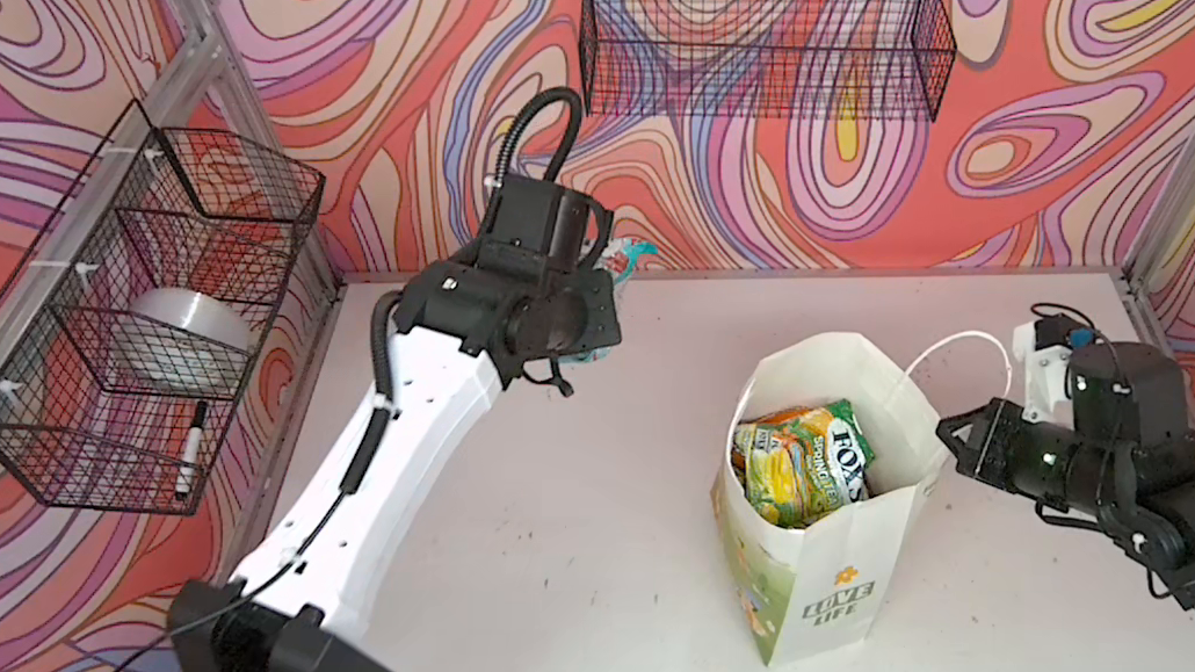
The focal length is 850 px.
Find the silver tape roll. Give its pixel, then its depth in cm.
(196, 318), 74.6 cm
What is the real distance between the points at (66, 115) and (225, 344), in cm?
26.3
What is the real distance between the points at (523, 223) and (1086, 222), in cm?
94.0
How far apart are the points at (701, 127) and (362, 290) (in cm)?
55.7
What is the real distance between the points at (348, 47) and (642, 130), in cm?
36.1
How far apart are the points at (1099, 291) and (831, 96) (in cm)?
50.8
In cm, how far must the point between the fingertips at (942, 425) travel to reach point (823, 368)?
12.7
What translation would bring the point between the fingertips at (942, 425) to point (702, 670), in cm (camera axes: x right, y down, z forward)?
-21.6, 26.0, 10.9
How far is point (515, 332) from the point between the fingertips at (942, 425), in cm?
41.2
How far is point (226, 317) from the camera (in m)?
0.748
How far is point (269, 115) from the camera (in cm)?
106.0
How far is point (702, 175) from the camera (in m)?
1.157
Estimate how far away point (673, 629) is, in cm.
91.1
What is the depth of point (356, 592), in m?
0.454
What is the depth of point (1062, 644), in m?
0.906
